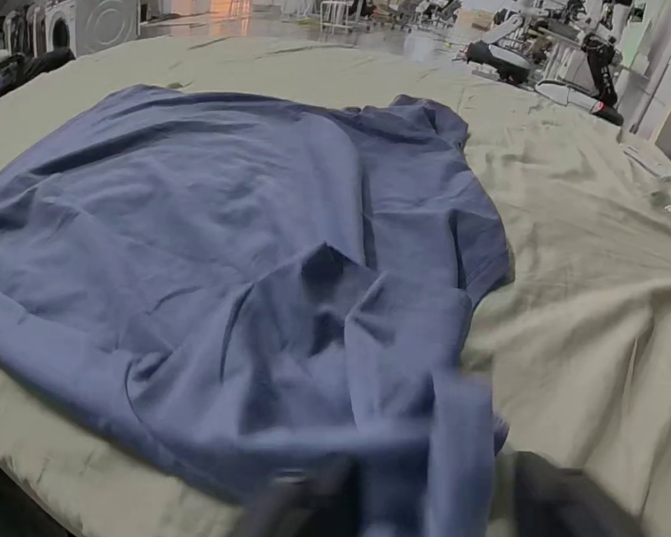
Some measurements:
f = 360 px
By my estimate, point (x=318, y=84) is 61 cm from the camera.
Measured from the camera, the closer of point (x=286, y=235) and point (x=227, y=433) is point (x=227, y=433).
Measured point to point, point (x=287, y=65) and point (x=248, y=412) are 74 cm apart.
The scene depth at point (x=248, y=412) is 16 cm.
The scene depth at point (x=631, y=196) is 41 cm.
Point (x=287, y=65) sits 71 cm from the camera.
